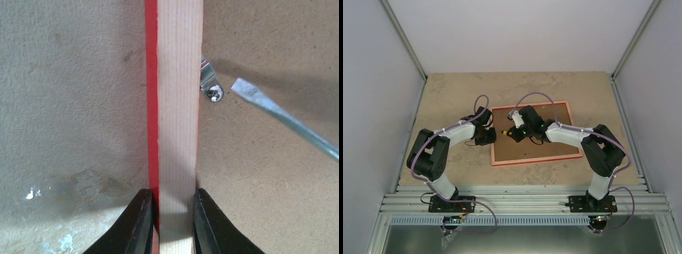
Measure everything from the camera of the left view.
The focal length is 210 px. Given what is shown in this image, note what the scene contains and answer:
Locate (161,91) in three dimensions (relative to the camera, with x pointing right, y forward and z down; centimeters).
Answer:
(-0.3, 6.8, -1.2)

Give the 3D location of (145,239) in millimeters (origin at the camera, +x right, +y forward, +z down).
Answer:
(-9, 77, 42)

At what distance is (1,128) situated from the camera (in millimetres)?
75

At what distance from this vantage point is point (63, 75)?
3.02 inches

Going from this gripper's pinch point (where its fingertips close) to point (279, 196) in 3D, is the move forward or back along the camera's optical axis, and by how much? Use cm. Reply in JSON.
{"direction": "forward", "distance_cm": 2.1}

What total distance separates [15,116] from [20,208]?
0.04 meters

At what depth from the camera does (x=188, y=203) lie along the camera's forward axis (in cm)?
8.2

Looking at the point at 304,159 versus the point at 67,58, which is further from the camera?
the point at 304,159

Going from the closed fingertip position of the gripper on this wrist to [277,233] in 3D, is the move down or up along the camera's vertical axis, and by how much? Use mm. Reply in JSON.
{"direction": "down", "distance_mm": 31}

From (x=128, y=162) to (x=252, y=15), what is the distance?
0.08m

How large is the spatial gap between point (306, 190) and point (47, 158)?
0.14m

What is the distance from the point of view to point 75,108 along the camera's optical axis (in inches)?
3.19

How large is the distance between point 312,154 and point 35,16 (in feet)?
0.47

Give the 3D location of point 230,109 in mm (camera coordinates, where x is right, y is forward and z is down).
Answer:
(27, 93, -8)

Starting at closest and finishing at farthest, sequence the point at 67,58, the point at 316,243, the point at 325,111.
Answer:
the point at 67,58 < the point at 325,111 < the point at 316,243

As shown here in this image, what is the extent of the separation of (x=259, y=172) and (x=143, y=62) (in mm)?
80

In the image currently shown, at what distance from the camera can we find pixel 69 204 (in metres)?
0.09

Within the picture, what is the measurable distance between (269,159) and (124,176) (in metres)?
0.07

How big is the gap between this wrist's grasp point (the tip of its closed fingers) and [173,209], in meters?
0.01

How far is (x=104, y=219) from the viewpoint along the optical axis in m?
0.10

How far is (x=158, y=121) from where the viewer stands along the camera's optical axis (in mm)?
71

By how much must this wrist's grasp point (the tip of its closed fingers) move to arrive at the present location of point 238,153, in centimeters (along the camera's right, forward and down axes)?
(3.2, 0.6, -2.1)

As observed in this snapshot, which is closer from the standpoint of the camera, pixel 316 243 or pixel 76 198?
pixel 76 198

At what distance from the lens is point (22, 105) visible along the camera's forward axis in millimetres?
75

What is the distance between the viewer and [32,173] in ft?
0.27

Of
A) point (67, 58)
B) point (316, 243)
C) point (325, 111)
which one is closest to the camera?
point (67, 58)
